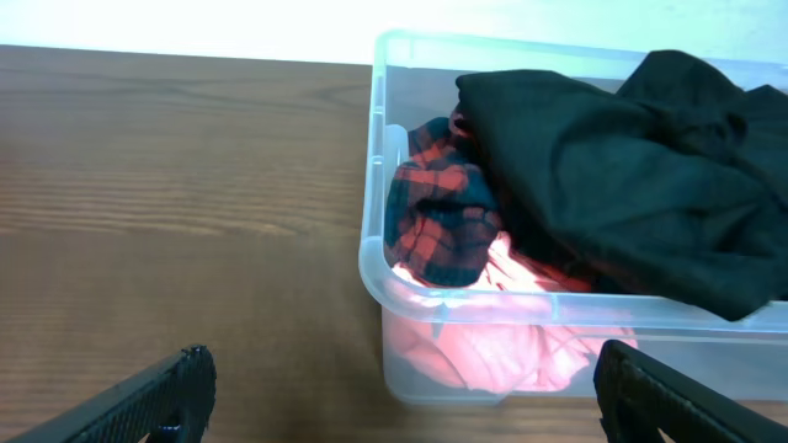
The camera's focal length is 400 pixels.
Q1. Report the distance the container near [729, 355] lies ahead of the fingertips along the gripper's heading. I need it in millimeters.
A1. approx. 145 mm

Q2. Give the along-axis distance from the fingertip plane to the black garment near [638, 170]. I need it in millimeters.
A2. approx. 119 mm

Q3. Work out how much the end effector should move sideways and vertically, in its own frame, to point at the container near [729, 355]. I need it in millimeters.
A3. right 242 mm, then down 141 mm

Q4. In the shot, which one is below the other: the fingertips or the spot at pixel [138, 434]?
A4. the spot at pixel [138, 434]

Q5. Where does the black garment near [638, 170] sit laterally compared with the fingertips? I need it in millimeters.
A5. right 121 mm

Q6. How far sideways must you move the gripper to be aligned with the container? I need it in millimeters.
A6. right 242 mm

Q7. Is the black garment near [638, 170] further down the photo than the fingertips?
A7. no

